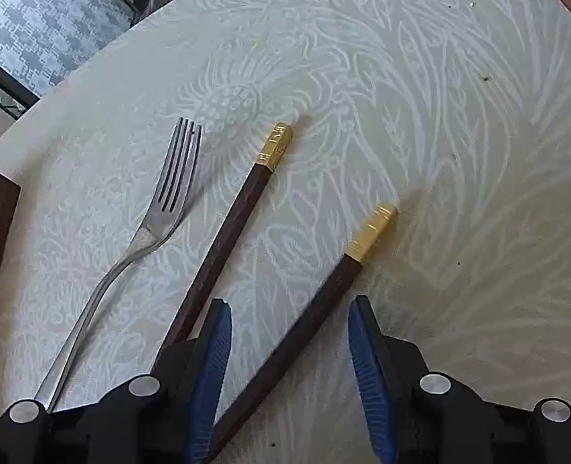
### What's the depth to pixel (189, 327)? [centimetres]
~16.2 centimeters

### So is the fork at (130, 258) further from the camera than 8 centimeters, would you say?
yep

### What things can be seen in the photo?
A fork, two dark brown sticks with gold ends, a pale patterned surface, black gripper fingers

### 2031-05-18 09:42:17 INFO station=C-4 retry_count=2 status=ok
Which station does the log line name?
C-4

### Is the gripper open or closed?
Open

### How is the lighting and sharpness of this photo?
The light is soft and a bit dim, with shadows toward the right, and the image is slightly soft but clear enough to make things out.

